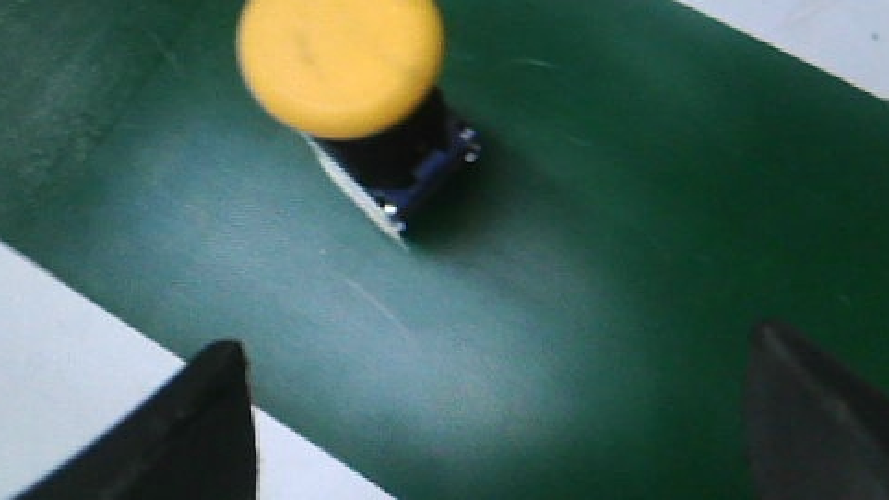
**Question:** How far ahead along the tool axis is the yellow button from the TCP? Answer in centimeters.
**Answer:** Still 5.0 centimetres.

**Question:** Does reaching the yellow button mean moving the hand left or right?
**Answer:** Left, as far as I can tell.

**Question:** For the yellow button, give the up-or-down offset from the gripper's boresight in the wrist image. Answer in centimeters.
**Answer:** Shift 3.8 centimetres up to line up.

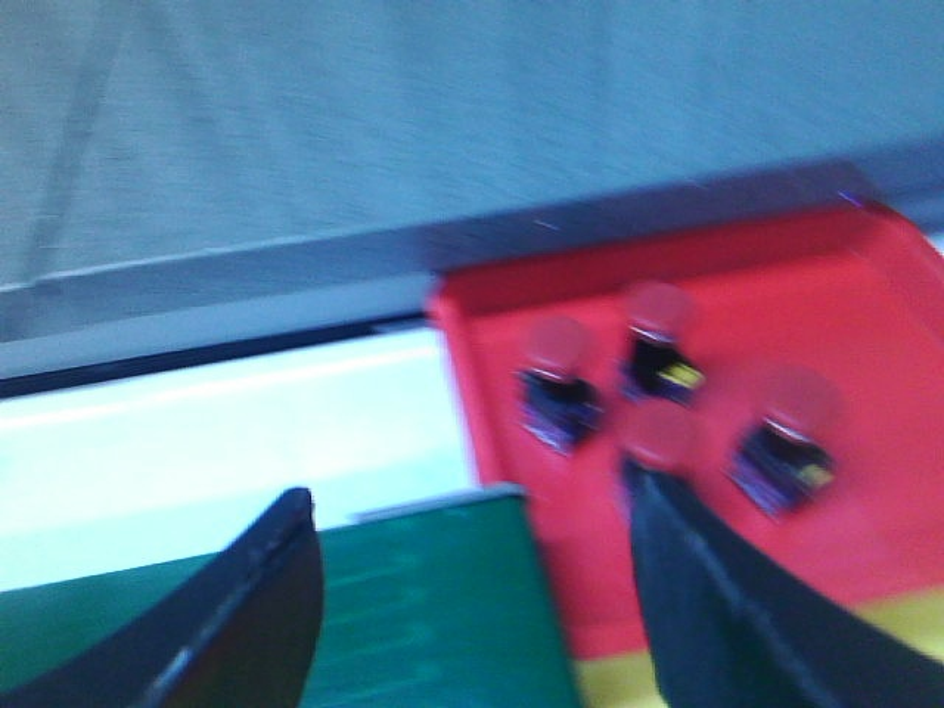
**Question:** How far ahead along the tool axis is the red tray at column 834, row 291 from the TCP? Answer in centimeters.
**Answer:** Still 37.3 centimetres.

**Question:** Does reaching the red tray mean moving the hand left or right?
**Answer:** Right, as far as I can tell.

